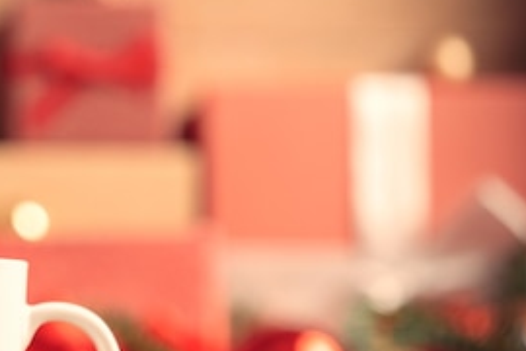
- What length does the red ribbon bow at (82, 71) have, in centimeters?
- I make the red ribbon bow at (82, 71) about 10.7 centimeters.
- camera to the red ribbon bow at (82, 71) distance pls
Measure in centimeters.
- Somewhere near 174.8 centimeters.
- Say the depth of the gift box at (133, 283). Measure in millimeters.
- Somewhere near 1389 millimeters.
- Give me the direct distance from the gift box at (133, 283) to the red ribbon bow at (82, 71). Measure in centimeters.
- Best guess: 38.5 centimeters.
